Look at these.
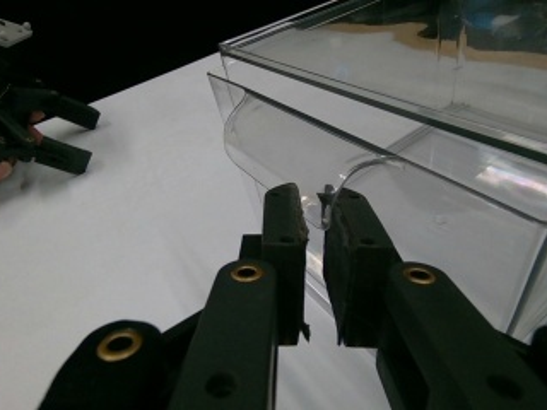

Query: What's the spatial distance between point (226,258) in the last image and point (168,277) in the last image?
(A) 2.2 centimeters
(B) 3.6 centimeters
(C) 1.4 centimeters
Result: B
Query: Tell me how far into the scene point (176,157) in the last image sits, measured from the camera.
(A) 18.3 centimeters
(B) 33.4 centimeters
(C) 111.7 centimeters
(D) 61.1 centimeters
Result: B
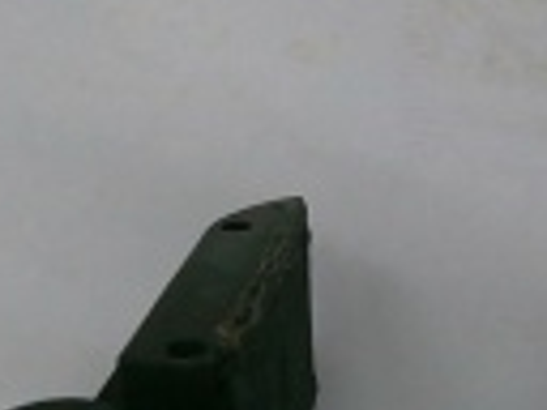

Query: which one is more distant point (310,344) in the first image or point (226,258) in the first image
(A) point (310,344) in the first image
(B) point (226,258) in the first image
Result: B
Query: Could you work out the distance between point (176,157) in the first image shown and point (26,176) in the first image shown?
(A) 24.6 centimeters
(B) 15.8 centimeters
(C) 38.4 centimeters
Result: B
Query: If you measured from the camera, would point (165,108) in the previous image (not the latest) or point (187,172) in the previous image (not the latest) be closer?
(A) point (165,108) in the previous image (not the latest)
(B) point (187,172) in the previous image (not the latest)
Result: B
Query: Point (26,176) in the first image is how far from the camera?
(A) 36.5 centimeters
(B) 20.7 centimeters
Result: A
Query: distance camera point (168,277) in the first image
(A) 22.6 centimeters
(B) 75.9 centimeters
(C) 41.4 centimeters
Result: A
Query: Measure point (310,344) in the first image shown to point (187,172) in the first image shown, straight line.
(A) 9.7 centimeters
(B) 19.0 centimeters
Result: B
